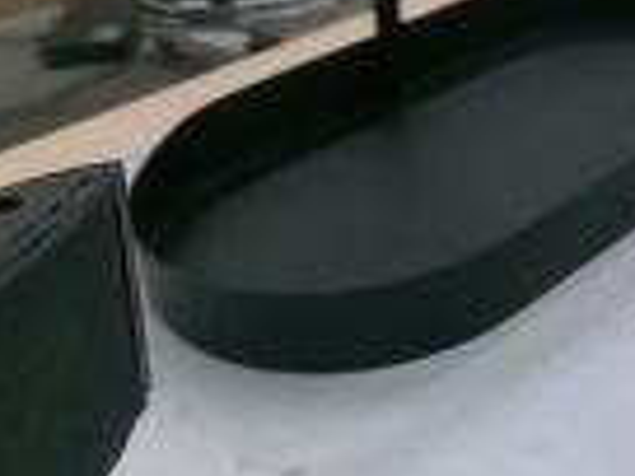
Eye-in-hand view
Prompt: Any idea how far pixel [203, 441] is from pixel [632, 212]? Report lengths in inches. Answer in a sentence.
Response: A string stretched from pixel [203, 441] to pixel [632, 212] would measure 6 in.

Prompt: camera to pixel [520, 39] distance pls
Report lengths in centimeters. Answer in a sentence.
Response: From the viewpoint of this photo, pixel [520, 39] is 49 cm away.

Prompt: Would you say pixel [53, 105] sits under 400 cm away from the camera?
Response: yes

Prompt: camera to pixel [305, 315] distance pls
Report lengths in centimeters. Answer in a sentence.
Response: Pixel [305, 315] appears at a camera distance of 30 cm.

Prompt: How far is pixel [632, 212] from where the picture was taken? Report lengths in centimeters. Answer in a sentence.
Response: From the lens, pixel [632, 212] is about 34 cm away.

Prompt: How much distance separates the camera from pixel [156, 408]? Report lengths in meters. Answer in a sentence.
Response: The depth of pixel [156, 408] is 0.31 m.

